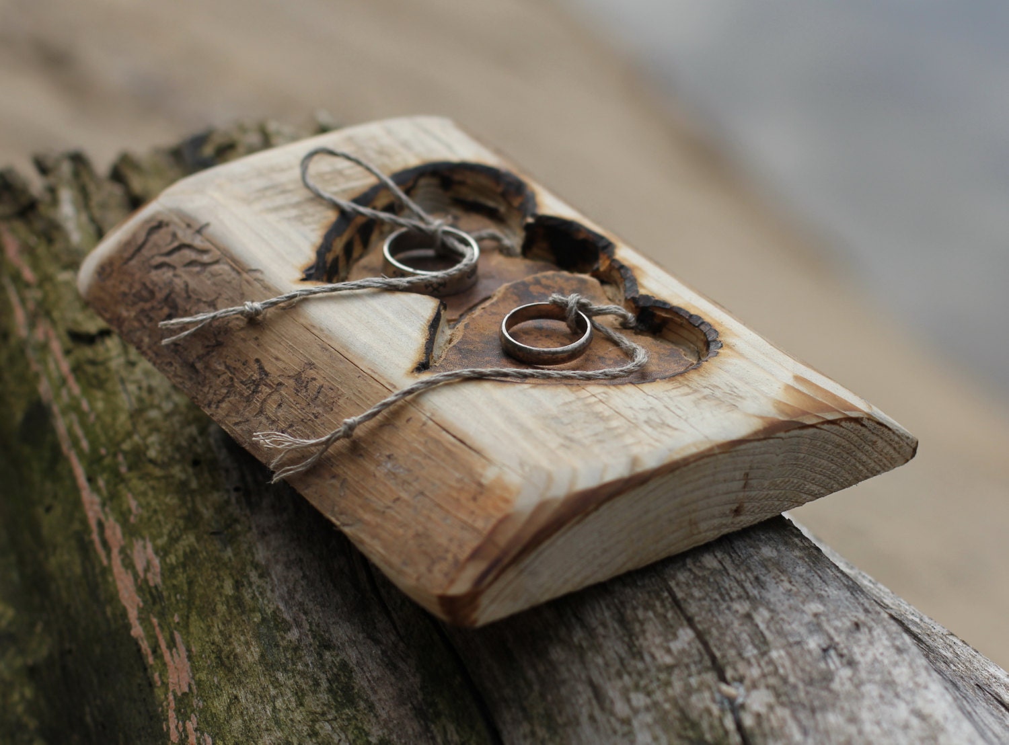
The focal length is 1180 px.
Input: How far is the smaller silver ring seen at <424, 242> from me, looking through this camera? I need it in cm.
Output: 27.5 centimeters
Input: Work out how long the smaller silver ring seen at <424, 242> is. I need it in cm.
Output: 2.1 centimeters
